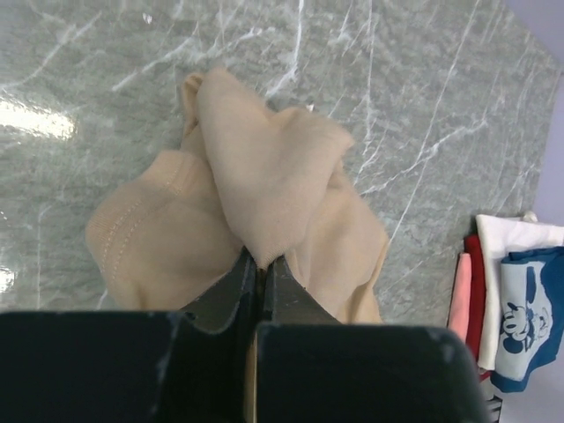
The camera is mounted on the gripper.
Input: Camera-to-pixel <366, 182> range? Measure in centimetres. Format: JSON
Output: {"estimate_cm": 44}
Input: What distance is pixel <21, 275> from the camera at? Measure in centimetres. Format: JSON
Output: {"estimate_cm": 25}
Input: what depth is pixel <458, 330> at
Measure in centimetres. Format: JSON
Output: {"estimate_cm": 57}
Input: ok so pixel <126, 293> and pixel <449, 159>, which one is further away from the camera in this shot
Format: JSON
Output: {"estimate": "pixel <449, 159>"}
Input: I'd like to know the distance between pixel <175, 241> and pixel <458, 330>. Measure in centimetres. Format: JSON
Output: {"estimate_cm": 55}
